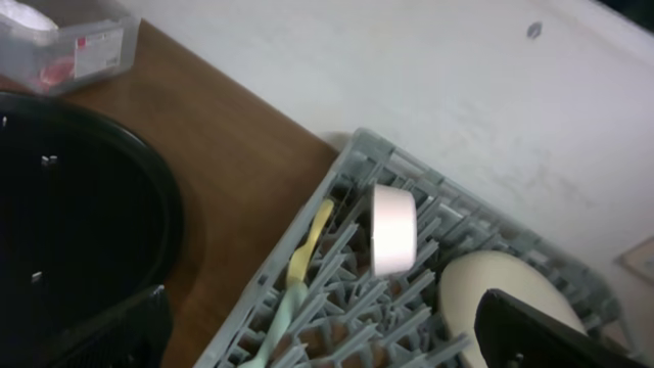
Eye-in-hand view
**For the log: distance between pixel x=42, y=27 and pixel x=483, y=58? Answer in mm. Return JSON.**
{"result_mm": 660}

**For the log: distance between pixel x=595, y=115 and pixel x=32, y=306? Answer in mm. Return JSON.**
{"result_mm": 691}

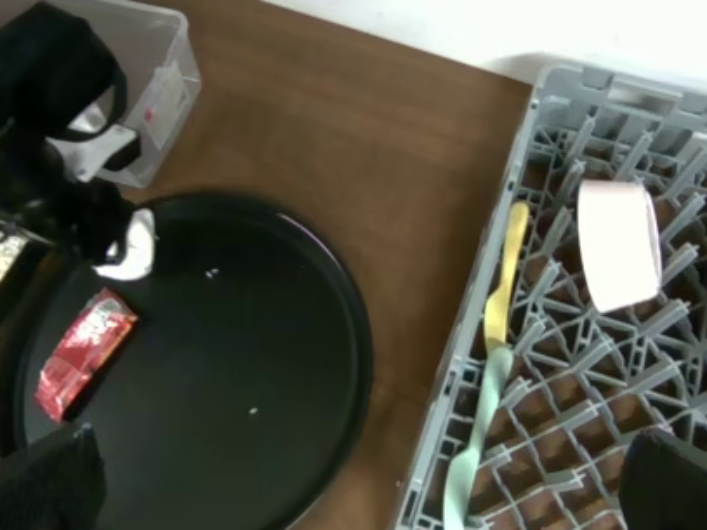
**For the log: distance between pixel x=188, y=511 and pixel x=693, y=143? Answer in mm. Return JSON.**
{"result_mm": 601}

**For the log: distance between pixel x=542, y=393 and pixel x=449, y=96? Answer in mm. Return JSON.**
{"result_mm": 360}

